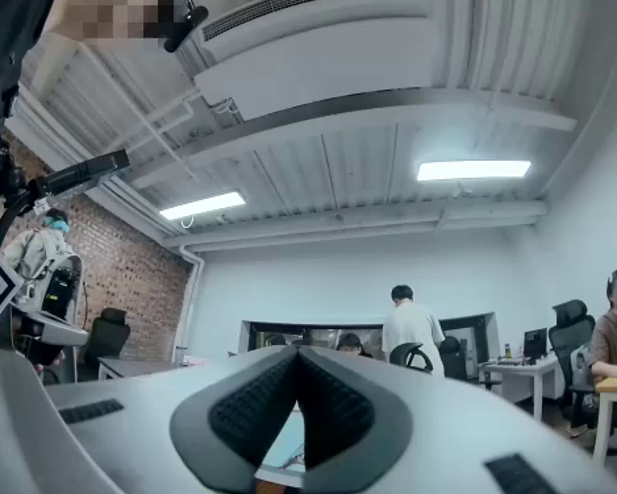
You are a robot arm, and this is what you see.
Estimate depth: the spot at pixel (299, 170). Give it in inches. about 83.0 inches
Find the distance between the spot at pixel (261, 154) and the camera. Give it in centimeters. about 189.7 centimeters
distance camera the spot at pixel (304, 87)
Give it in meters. about 1.075 meters
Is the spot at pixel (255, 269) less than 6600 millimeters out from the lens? yes
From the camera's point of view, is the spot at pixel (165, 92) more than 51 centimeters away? yes
